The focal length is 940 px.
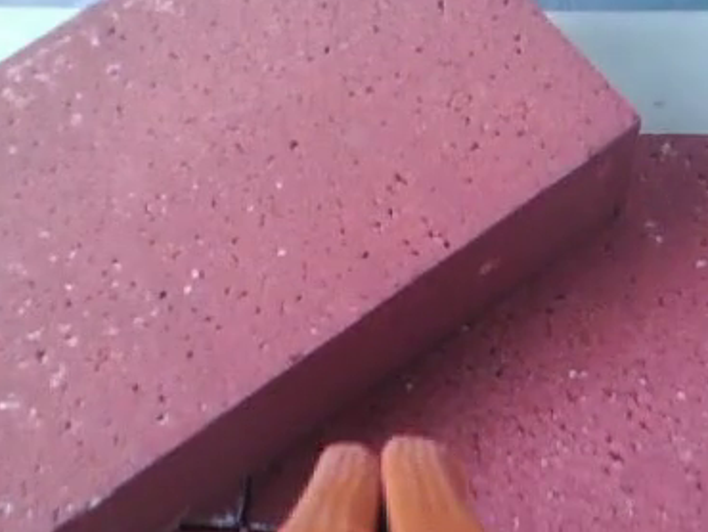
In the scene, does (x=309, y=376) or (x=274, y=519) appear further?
(x=274, y=519)

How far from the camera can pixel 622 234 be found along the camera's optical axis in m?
0.26

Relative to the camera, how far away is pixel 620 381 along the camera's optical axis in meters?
0.24

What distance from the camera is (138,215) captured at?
231 millimetres

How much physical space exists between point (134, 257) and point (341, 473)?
0.444 ft

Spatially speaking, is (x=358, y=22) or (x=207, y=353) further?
(x=358, y=22)

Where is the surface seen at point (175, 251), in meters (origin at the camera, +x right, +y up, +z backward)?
(-0.042, 0.003, -0.226)

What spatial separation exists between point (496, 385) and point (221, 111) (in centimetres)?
10.1

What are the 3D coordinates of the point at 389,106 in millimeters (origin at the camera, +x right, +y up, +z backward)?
(9, 39, -231)

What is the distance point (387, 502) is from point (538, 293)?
166 millimetres

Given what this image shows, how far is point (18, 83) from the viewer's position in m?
0.25

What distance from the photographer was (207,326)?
21.7 centimetres

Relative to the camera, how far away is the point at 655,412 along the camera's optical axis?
0.24 meters

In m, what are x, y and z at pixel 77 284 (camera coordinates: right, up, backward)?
(-0.065, -0.004, -0.227)

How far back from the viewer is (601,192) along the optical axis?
9.37 inches

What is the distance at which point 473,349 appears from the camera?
0.25 m

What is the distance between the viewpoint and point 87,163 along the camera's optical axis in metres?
0.24

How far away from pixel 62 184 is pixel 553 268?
0.429 ft

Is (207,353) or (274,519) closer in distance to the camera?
(207,353)

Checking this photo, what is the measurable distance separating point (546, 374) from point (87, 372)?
116mm

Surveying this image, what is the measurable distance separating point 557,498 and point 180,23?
0.16 meters
